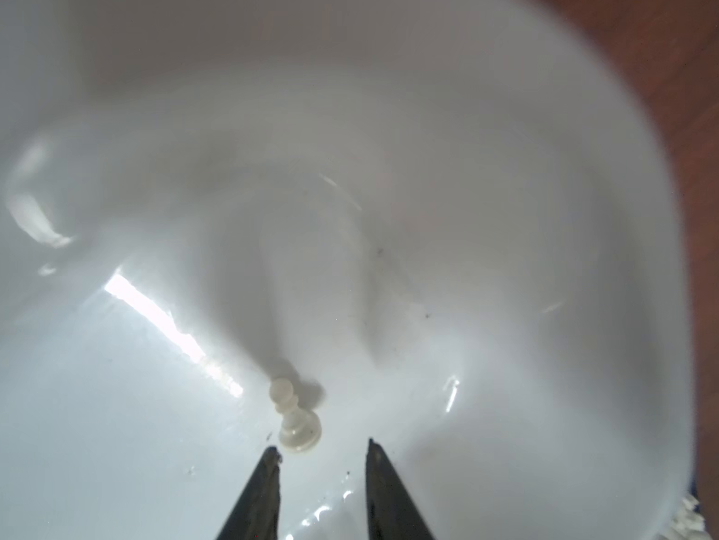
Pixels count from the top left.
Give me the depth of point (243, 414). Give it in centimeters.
About 10.7 centimeters.

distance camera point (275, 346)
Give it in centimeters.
Close to 10.0 centimeters.

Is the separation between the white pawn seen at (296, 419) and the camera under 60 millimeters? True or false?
False

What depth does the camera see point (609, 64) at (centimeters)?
The depth is 10.9 centimeters.

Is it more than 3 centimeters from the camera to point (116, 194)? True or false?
True

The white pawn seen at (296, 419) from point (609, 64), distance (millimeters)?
Roughly 150 millimeters.

